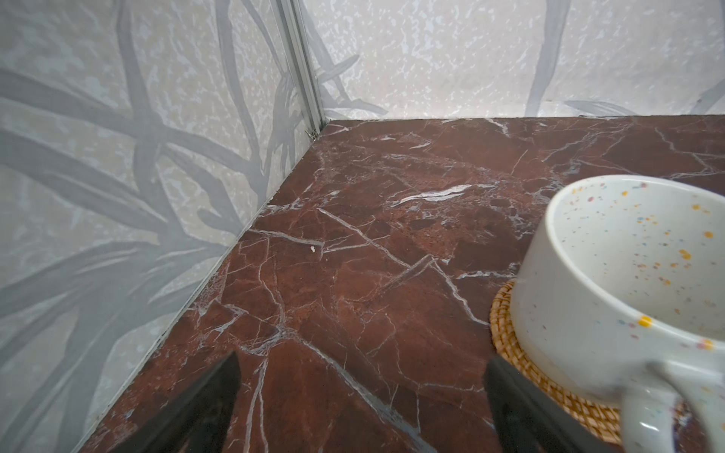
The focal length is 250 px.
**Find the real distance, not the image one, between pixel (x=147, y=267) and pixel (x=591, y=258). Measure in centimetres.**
Roughly 40.0 centimetres.

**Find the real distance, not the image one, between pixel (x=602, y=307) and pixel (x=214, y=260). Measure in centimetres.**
Roughly 38.9 centimetres.

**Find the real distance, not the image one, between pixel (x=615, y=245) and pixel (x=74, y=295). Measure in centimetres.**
Roughly 41.6 centimetres.

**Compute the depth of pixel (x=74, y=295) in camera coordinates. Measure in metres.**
Estimated at 0.221 metres.

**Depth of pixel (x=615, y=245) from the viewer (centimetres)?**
Looks like 15.9 centimetres.

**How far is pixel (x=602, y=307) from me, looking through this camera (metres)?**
The camera is 0.099 metres from pixel (x=602, y=307).

